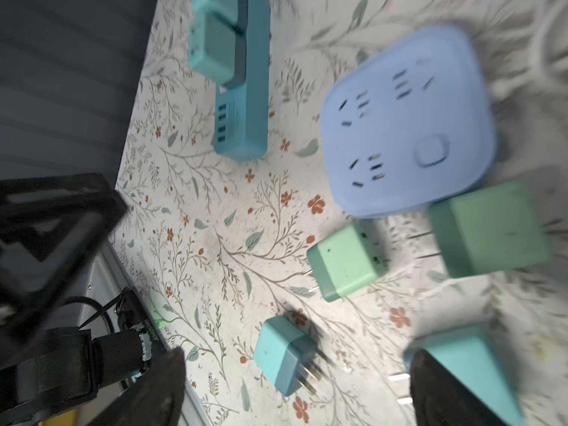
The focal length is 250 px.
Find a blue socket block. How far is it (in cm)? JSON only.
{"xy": [410, 120], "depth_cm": 15.2}
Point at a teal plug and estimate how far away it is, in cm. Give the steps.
Location: (284, 358)
Edges: (268, 379), (309, 337)
Size in the image = √((309 − 268)² + (379 − 337)²) = 59 px
Real size ≈ 4.7 cm
Distance = focal length × real size ÷ size in the image = 250 × 4.7 ÷ 59 = 19.9 cm
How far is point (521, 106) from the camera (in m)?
0.145
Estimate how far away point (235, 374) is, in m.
0.274
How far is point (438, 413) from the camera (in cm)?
7.7
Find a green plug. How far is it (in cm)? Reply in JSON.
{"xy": [348, 260], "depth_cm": 17.6}
